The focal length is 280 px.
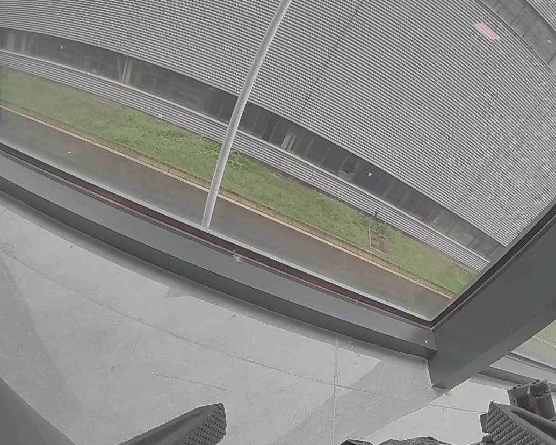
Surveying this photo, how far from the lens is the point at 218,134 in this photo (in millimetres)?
483

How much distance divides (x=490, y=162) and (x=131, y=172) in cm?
67.3

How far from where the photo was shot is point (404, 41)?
347 mm

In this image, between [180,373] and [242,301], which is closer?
[180,373]

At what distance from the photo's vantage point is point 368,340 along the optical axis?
55.6 cm

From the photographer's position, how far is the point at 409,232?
0.505 metres

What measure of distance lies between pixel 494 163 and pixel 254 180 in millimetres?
432

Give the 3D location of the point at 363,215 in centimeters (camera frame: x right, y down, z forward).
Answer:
(15.8, -1.5, 50.9)

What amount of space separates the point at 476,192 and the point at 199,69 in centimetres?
52.0

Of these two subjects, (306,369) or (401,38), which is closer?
(401,38)

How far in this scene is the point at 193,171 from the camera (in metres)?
0.527

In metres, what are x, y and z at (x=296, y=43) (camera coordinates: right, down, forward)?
(0.014, -0.263, 0.385)

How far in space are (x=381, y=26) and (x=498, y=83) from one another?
0.661 feet

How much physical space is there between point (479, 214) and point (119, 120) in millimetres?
701

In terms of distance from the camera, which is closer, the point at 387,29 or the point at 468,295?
the point at 387,29

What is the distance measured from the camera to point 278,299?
534mm

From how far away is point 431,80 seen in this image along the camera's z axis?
1.193 feet

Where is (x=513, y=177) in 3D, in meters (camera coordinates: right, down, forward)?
(0.419, -0.102, 0.394)

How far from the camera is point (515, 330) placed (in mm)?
368

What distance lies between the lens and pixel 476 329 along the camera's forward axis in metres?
0.464

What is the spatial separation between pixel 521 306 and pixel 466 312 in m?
0.149
